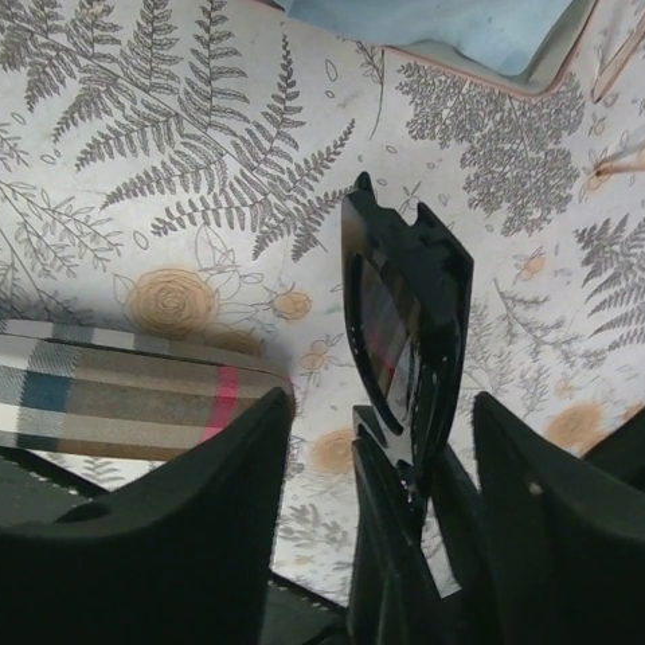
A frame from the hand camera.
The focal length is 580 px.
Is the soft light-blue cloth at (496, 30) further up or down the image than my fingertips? Up.
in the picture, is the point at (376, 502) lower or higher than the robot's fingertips Lower.
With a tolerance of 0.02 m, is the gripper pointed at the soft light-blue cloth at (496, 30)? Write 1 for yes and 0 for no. 0
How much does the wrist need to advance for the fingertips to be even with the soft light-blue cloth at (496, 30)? Approximately 0.16 m.
